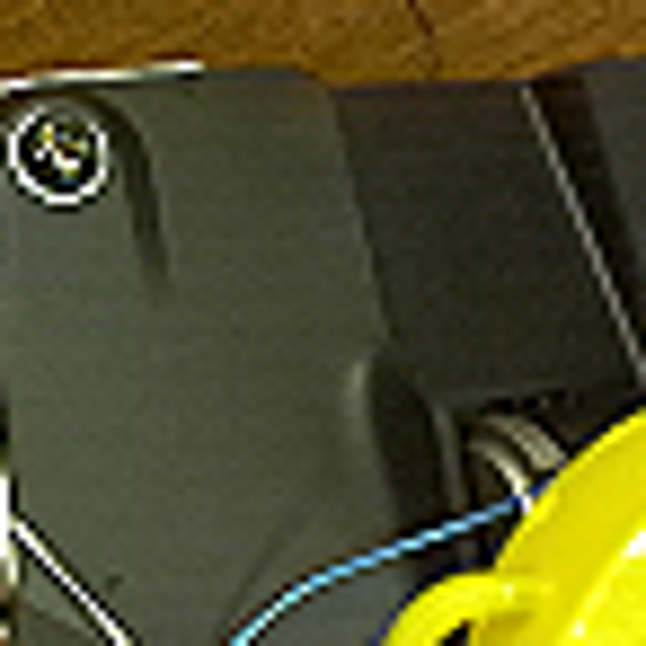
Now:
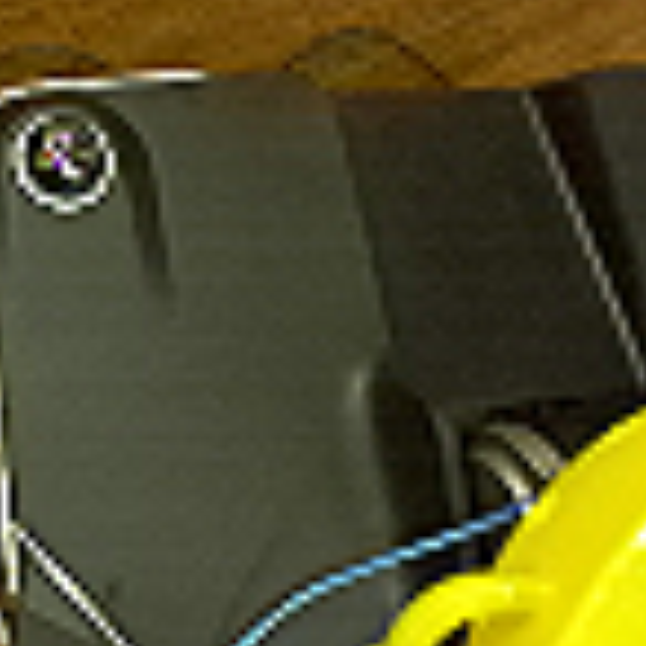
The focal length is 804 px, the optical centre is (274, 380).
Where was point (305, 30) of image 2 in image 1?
out of view
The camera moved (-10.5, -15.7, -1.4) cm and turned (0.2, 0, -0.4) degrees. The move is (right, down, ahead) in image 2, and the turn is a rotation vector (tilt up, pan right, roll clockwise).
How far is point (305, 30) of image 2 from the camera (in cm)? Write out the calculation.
Same point in image 1: out of view, so can't triangulate
Depth by eye ~ 81.6 cm
